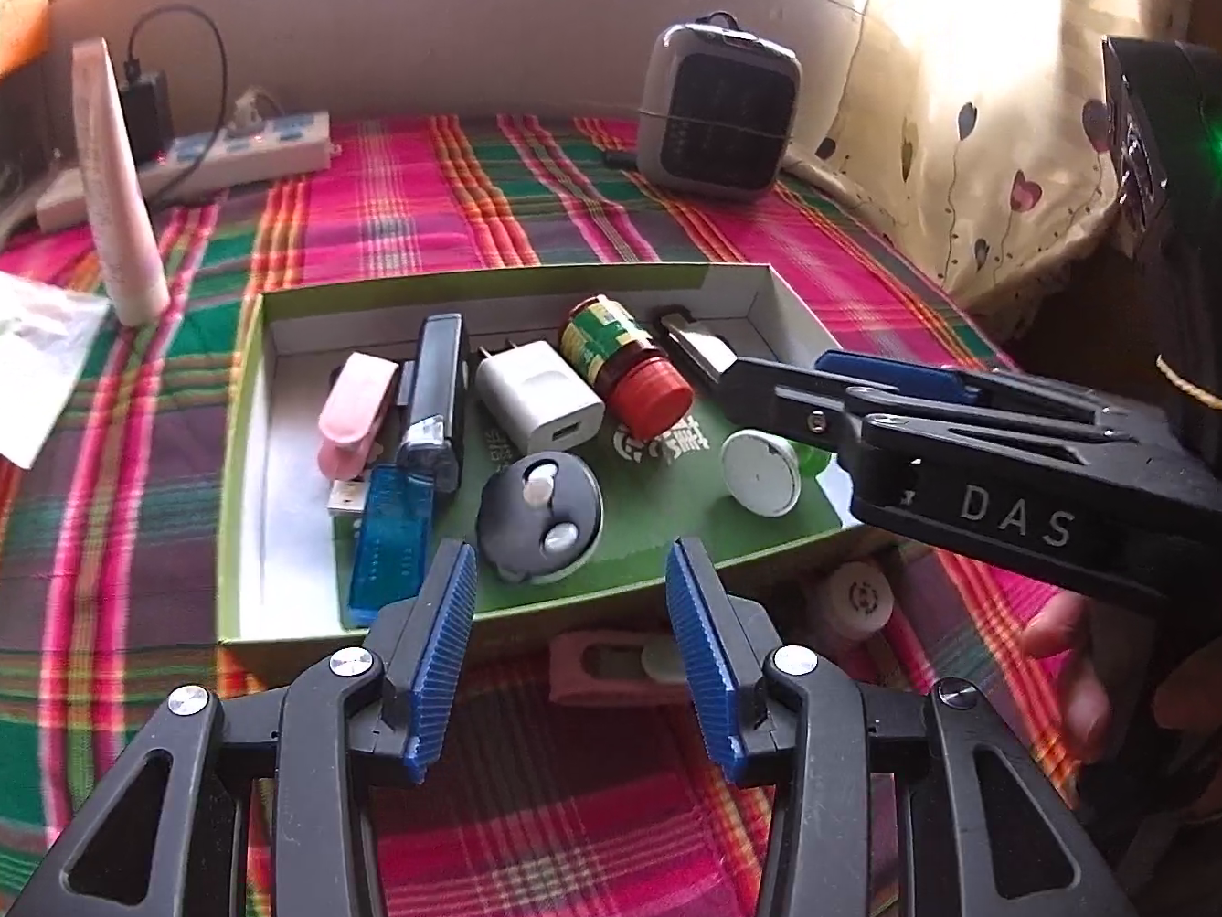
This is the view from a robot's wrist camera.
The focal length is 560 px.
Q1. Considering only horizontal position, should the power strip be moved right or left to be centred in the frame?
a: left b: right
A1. b

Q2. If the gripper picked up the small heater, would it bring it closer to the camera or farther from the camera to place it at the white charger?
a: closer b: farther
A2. a

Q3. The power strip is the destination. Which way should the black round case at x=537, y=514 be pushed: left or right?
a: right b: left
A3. b

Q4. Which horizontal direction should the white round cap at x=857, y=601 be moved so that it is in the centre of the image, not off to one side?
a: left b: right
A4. a

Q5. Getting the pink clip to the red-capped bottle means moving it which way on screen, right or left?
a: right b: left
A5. a

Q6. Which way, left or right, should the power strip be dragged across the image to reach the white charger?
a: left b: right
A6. b

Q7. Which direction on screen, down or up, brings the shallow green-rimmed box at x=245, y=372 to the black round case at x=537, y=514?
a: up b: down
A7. b

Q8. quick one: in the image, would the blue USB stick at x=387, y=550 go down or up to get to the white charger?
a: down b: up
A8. b

